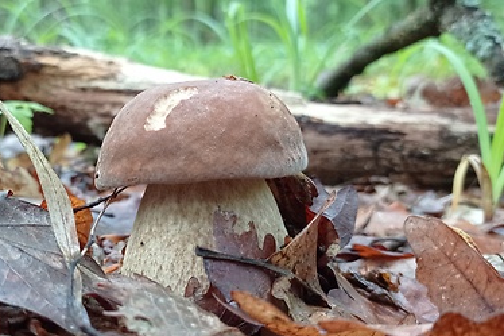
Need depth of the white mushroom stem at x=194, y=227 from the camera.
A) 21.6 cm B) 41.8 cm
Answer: B) 41.8 cm
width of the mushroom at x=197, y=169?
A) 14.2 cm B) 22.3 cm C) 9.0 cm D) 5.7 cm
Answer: C) 9.0 cm
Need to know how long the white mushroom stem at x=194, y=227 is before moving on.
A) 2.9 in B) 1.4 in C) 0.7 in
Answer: A) 2.9 in
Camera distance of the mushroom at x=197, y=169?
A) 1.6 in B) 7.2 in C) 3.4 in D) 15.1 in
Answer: D) 15.1 in
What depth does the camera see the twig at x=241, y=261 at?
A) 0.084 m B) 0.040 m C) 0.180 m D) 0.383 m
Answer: D) 0.383 m
